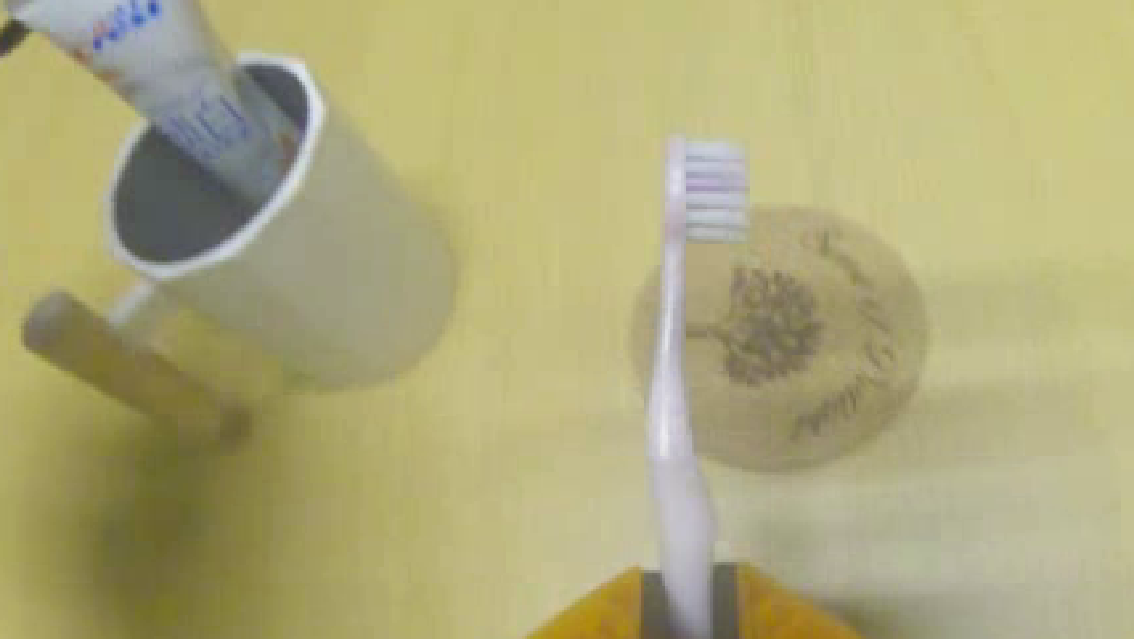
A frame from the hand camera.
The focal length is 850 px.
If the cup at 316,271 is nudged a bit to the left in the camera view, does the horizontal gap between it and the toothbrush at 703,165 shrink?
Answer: no
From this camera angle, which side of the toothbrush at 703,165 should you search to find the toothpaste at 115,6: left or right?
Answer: left
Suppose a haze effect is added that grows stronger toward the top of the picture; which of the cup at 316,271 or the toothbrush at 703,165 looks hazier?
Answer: the toothbrush
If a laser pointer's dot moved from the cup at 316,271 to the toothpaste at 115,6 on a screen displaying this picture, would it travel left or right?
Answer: left
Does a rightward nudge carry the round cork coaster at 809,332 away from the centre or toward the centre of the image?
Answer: away from the centre
